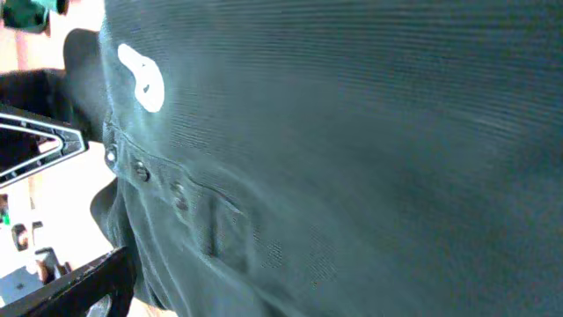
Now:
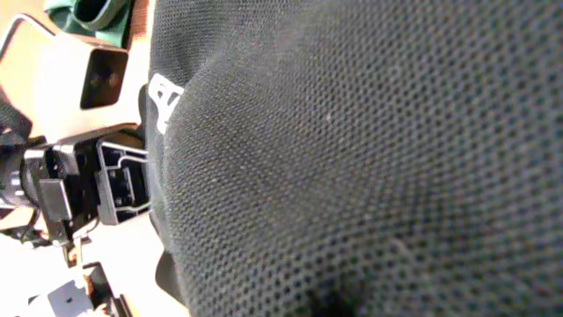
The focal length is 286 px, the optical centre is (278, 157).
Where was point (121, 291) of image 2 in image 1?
[66, 259]
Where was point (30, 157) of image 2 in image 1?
out of view
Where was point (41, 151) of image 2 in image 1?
out of view
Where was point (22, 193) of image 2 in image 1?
out of view
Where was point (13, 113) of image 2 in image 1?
out of view
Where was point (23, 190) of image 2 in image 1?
out of view
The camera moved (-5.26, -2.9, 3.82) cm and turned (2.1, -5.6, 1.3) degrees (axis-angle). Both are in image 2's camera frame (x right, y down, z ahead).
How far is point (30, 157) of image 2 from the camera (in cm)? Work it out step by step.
In image 1: out of view, so can't triangulate
Depth by eye ≈ 16.4 cm
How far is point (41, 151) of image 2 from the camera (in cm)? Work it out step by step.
In image 1: out of view, so can't triangulate
Depth by eye ≈ 16.5 cm
